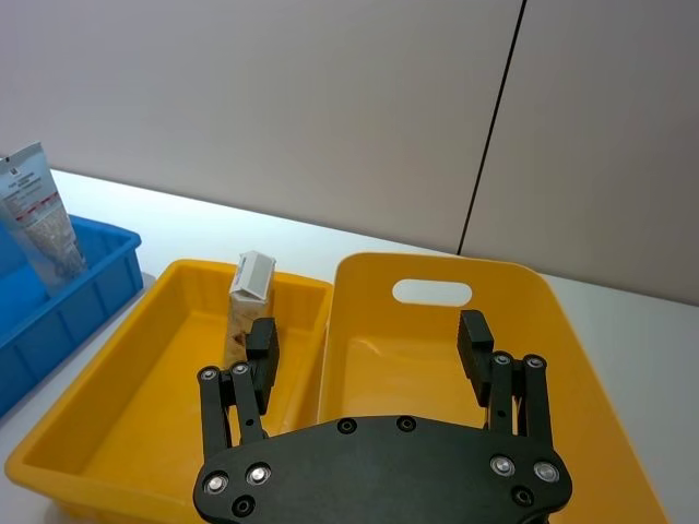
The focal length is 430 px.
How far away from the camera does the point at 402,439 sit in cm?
11.2

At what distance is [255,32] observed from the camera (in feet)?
1.543

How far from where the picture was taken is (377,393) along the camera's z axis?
1.342 ft

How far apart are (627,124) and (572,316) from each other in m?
0.214

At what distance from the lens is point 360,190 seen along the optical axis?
555 millimetres

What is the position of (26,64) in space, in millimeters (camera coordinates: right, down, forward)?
(-455, -275, 595)

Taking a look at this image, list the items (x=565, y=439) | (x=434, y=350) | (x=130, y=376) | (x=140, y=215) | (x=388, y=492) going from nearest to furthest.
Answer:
(x=388, y=492) < (x=565, y=439) < (x=130, y=376) < (x=434, y=350) < (x=140, y=215)

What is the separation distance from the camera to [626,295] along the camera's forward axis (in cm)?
52.6

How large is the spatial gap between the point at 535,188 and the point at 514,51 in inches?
5.88

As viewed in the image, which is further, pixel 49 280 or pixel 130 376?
pixel 49 280

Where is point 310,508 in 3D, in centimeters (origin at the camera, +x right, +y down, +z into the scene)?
(-0.9, 5.7, 9.8)

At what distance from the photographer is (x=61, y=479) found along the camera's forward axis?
0.870 ft

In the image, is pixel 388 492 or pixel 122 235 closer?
pixel 388 492

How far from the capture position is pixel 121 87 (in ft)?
1.864

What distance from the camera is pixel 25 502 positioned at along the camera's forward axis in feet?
1.067

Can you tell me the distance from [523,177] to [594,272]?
15.7cm

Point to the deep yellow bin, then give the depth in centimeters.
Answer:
[546,317], 35.5 centimeters

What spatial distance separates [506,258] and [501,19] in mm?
276
